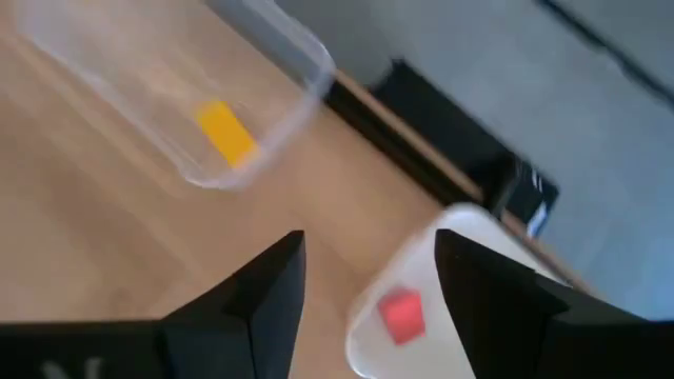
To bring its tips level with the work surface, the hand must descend 20.5 cm.
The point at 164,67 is 0.0 cm above the work surface.
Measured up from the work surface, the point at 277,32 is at 1.9 cm.
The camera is 31.4 cm above the work surface.
